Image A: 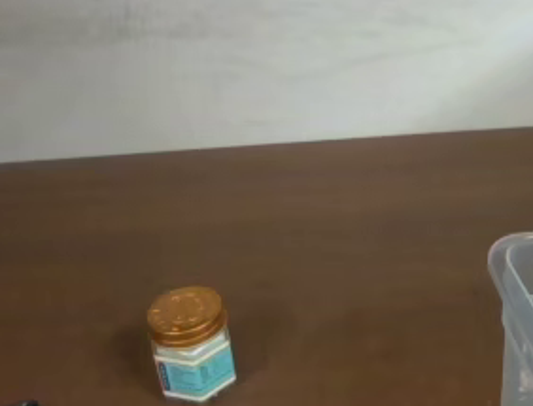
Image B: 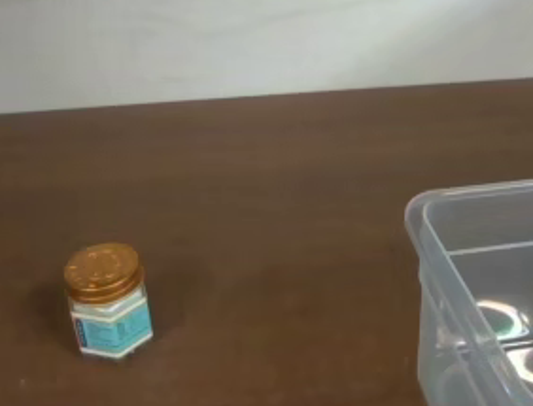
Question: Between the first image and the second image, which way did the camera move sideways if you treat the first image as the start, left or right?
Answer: Right.

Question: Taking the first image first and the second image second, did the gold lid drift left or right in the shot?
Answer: Left.

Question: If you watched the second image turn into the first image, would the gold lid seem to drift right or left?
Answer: Right.

